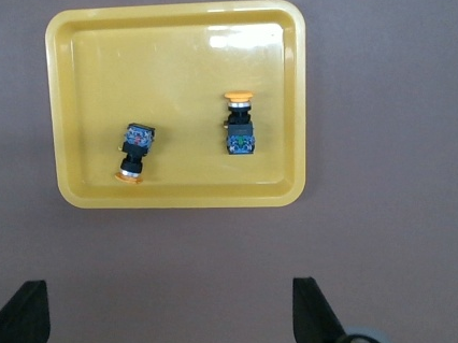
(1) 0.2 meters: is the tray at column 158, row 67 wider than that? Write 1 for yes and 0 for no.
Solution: 1
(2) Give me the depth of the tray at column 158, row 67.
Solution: roughly 558 millimeters
